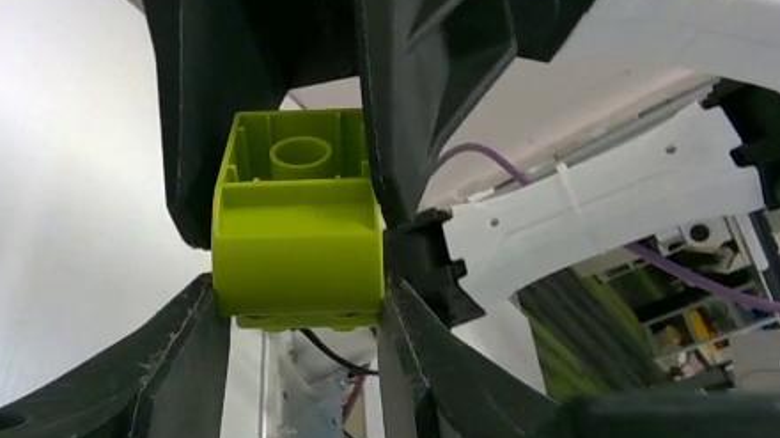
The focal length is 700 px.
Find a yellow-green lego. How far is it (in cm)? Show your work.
Position in the image: (296, 217)
Opposite edges: (213, 219), (380, 219)
Span in pixels = 380 - 213 = 167 px
Real span: about 3.2 cm
Distance from the camera = focal length * real span / span in pixels = 700 * 3.2 / 167 = 13.4 cm
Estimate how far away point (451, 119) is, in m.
0.16
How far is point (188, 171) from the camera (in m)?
0.14
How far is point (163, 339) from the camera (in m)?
0.10
